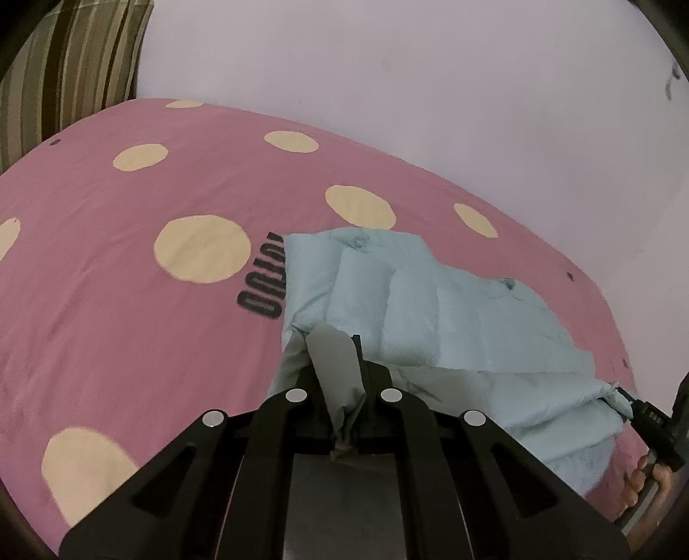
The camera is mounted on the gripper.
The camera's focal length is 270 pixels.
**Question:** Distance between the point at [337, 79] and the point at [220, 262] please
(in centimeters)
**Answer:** 52.0 cm

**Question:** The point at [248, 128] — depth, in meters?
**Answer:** 0.461 m

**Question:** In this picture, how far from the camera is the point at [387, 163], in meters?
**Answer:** 0.531 m

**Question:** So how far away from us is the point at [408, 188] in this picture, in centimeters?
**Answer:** 47.4 cm

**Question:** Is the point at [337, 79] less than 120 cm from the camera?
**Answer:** Yes

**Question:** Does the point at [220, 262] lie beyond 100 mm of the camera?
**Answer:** Yes

